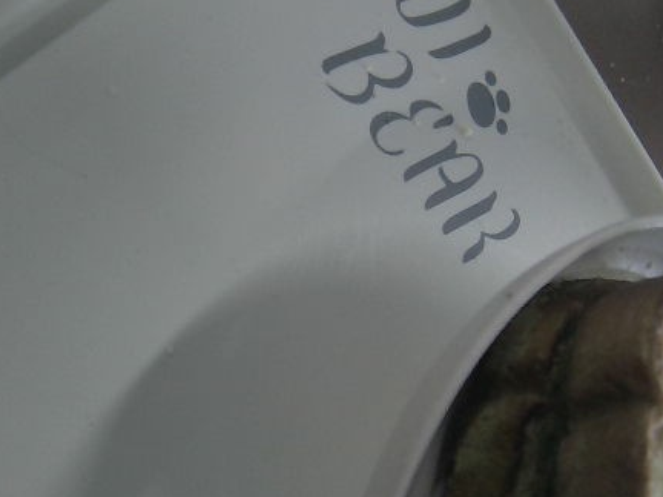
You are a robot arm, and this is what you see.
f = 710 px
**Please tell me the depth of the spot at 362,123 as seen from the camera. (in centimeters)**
21.5

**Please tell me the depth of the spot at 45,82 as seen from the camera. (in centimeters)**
16.6

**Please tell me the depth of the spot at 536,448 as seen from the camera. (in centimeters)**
14.7

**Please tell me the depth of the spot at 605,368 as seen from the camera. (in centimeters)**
14.1

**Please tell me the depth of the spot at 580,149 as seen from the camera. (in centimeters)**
26.8

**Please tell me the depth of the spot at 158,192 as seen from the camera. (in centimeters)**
17.7

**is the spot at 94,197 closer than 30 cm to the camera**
Yes

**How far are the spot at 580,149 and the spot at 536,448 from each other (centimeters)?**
15.1

